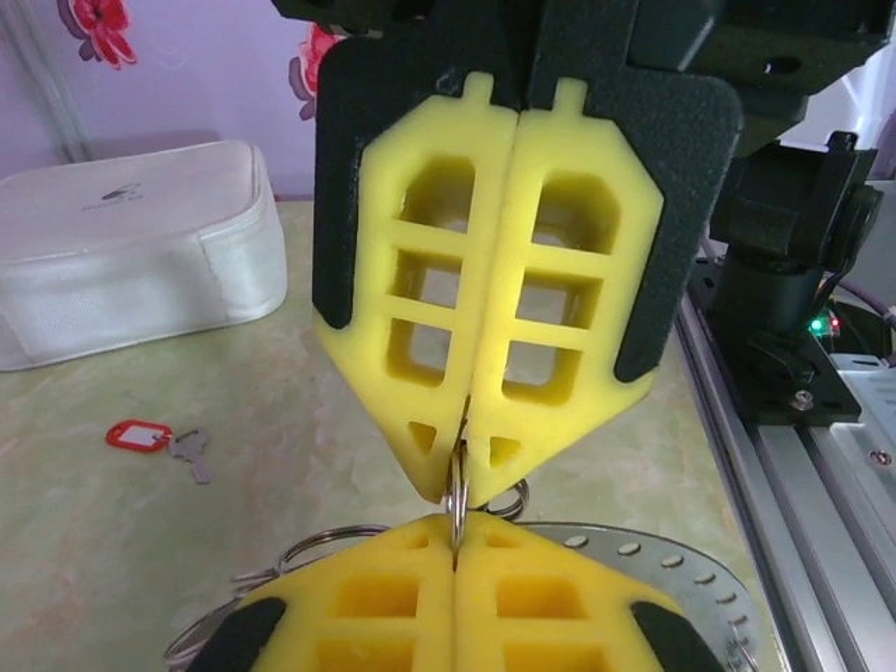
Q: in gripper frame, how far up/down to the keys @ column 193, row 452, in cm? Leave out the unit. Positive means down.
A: 16.7
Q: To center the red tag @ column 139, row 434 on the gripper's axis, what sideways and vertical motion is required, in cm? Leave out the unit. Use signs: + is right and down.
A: [-21.6, 16.8]
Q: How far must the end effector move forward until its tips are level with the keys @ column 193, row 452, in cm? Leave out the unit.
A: 20.1
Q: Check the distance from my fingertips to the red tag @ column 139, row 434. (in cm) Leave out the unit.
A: 35.0
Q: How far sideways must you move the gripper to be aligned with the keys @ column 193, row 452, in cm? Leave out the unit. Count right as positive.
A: -17.0
